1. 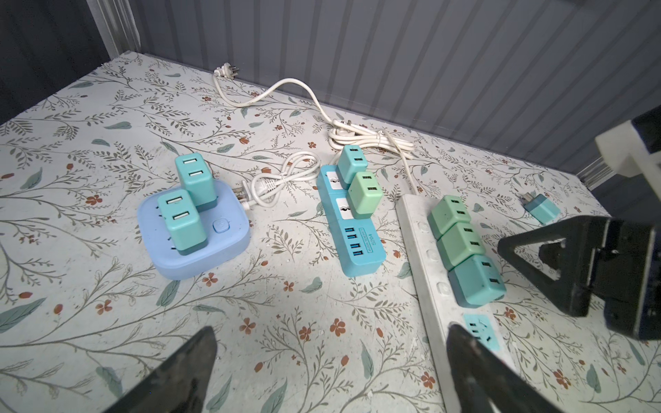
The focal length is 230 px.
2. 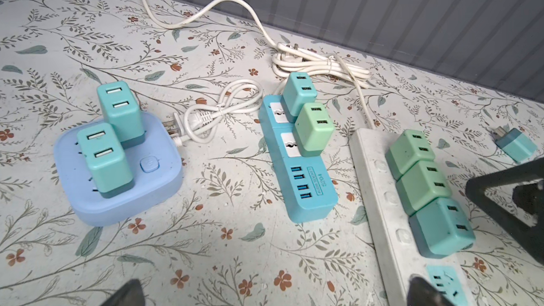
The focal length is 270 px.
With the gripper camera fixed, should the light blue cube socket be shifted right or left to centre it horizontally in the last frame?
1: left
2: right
1
